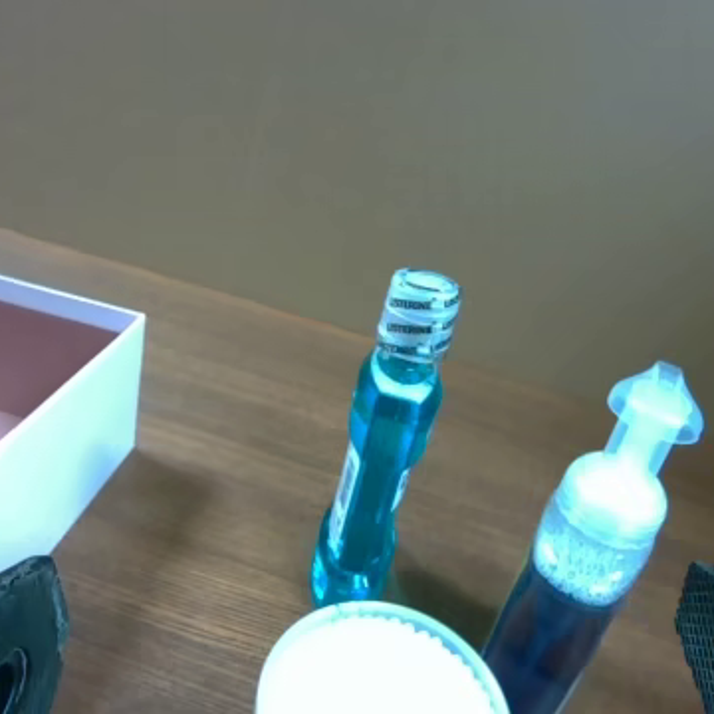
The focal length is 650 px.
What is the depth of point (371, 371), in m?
0.276
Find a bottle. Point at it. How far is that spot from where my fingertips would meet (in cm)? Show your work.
Where the fingertips would meet: pixel (387, 591), depth ≈ 9.5 cm
Bottle: pixel (607, 504), depth ≈ 24.3 cm
Forward = object depth − fingertip depth = 24.3 − 9.5 = 14.8 cm
Right of the fingertips ≈ 8.3 cm
Down from the fingertips ≈ 2.2 cm
Total distance = √(forward² + right² + down²) = √(14.8² + 8.3² + 2.2²) = 17.1 cm
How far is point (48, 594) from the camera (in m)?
0.090
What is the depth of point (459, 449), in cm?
49.9
